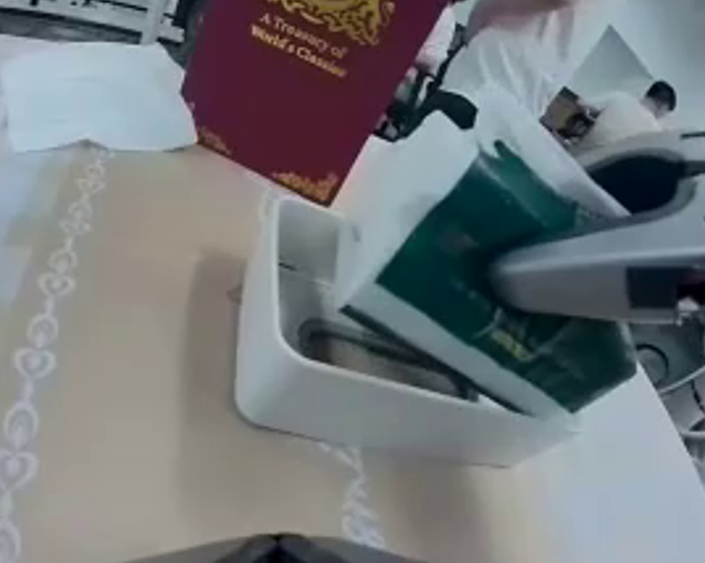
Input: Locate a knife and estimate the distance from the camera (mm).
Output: I can't tell, because I don't see any knife.
Input: Locate the holder and estimate the distance from the camera (mm).
Output: (345, 409), 173 millimetres
